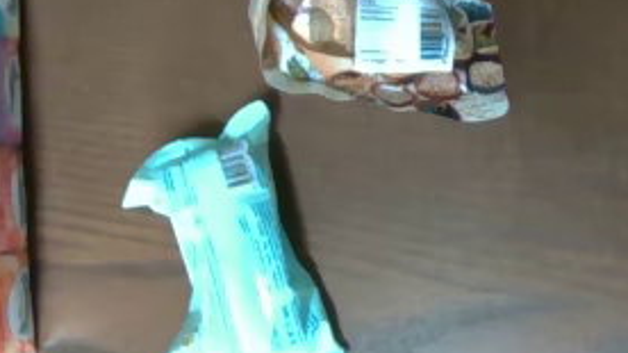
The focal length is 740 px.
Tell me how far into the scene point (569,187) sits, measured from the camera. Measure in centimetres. 33.3 centimetres
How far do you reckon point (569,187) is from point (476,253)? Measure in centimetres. 5.4 centimetres
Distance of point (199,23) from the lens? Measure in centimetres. 38.9 centimetres
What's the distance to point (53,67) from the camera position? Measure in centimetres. 41.0 centimetres
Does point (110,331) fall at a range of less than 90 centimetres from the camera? yes
